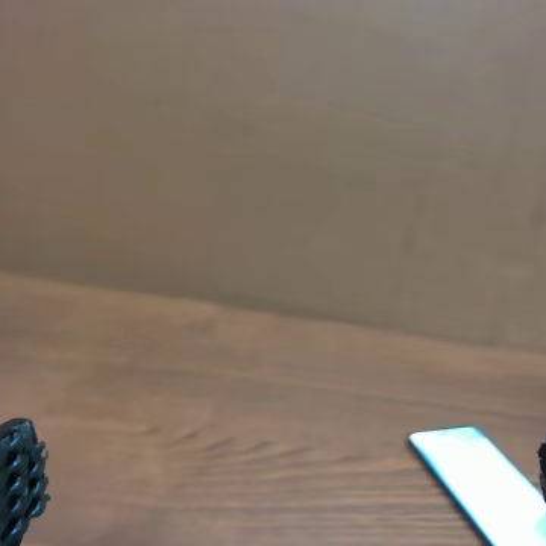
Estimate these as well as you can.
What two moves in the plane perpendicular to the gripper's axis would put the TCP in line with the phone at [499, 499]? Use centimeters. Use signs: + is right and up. (17.1, -25.2)
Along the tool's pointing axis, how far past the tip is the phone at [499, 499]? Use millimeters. 194
